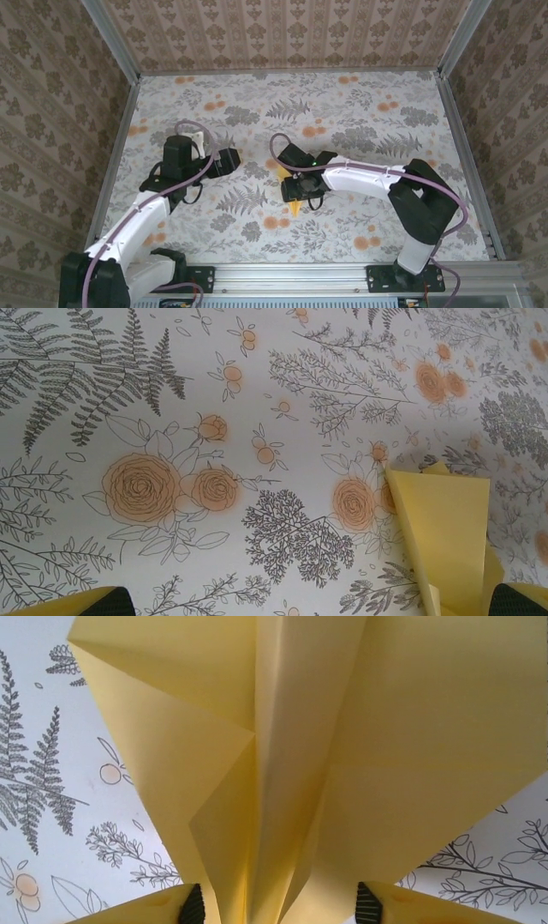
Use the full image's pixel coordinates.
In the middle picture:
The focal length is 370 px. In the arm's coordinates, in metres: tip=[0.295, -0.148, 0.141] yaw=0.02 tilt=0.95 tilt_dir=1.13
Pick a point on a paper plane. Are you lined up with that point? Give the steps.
Paper plane: pixel (446, 524)
Spot straight below the gripper: (186, 607)
Gap right in the image ≈ 0.175 m
Gap up in the image ≈ 0.056 m
Image right, in the arm's axes = (cos(yaw), sin(yaw)) = (cos(0.02), sin(0.02)) = (1.000, 0.020)
Image up, in the arm's axes = (-sin(yaw), cos(yaw)) = (-0.020, 1.000)
Move = gap right * image right + gap up * image up = 0.175 * (1.000, 0.020) + 0.056 * (-0.020, 1.000) = (0.174, 0.059) m
New position = tip + move = (0.295, -0.148) + (0.174, 0.059) = (0.469, -0.089) m
Length of the move = sqrt(0.174^2 + 0.059^2) = 0.184 m
Lined up (within 0.02 m)? 0.184 >= 0.02, so no
